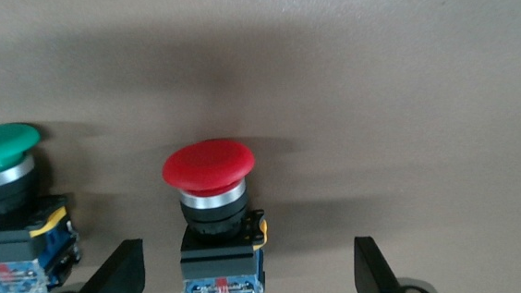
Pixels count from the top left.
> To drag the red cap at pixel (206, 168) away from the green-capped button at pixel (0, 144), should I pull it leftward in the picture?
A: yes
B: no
B: no
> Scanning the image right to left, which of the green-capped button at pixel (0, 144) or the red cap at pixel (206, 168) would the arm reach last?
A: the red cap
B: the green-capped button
B: the green-capped button
